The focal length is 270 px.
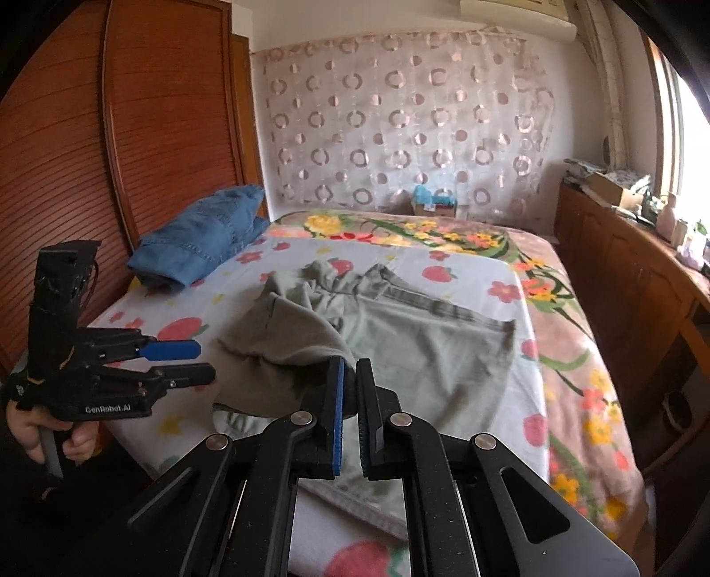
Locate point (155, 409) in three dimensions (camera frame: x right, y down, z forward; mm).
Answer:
(-198, 119, 213)

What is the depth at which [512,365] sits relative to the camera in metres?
0.236

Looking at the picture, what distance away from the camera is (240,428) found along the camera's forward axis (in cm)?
19.4

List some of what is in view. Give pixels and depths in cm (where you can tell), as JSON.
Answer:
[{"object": "wooden headboard", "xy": [133, 133]}, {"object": "small box", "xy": [433, 202], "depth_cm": 182.5}]

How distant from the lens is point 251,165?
205.8 centimetres

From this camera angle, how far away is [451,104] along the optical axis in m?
1.486

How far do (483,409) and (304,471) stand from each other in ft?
0.608

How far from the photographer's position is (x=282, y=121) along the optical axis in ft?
6.273

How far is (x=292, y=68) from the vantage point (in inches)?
63.52

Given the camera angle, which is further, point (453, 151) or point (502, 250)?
point (453, 151)

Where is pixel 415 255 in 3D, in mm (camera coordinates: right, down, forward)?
(114, -65, 450)

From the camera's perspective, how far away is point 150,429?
7.51 inches

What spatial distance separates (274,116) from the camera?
1896 millimetres

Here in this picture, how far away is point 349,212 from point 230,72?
1.066 meters

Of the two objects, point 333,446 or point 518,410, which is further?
point 518,410

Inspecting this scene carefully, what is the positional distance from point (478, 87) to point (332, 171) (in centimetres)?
134.5

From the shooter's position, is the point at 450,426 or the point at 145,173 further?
the point at 145,173

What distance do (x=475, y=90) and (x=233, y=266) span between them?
1.974 meters
